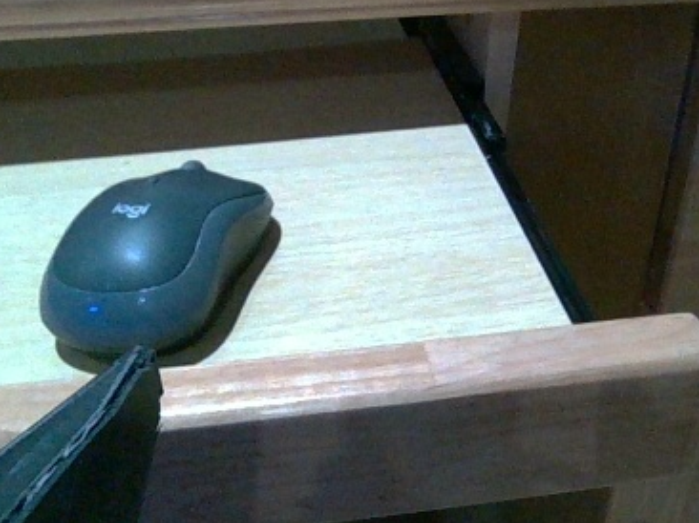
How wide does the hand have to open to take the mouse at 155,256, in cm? Roughly 5.2 cm
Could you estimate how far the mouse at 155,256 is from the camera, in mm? Roughly 217 mm
